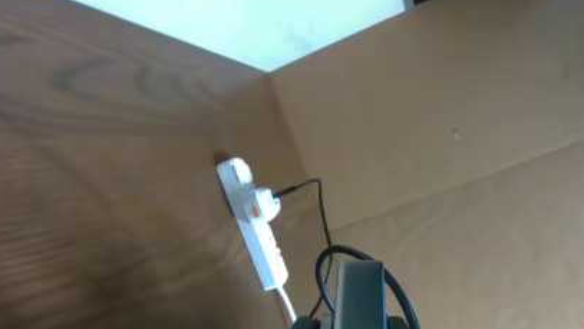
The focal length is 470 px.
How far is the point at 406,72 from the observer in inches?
40.41

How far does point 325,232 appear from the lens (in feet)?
3.627

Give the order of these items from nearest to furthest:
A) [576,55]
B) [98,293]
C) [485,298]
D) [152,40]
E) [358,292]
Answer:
[358,292] < [98,293] < [152,40] < [576,55] < [485,298]

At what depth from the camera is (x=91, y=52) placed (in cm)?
55.8

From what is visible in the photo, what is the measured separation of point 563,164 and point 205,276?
30.38 inches

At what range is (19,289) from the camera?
0.368 m

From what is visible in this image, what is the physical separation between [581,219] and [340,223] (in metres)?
0.536

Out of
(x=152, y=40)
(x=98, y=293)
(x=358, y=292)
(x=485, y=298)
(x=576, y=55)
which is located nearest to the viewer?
(x=358, y=292)

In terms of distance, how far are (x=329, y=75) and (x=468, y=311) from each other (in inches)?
24.80

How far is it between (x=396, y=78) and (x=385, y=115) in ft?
0.286

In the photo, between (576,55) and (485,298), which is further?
(485,298)

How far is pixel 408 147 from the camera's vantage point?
104.0 cm

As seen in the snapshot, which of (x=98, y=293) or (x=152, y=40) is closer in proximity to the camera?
(x=98, y=293)

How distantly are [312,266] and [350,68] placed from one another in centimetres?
45.5

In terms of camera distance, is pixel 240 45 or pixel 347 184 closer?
pixel 240 45

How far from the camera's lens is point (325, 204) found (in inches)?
44.18

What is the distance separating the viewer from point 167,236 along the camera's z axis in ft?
1.817

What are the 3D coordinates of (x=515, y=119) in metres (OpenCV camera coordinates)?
(0.482, -0.096, 0.952)

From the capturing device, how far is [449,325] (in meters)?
1.027

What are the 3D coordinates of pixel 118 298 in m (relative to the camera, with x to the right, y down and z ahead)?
(-0.158, 0.123, 0.450)

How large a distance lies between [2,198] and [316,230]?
732mm

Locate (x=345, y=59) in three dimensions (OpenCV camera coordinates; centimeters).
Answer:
(12.5, -24.0, 107.4)

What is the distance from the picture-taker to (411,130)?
40.70 inches
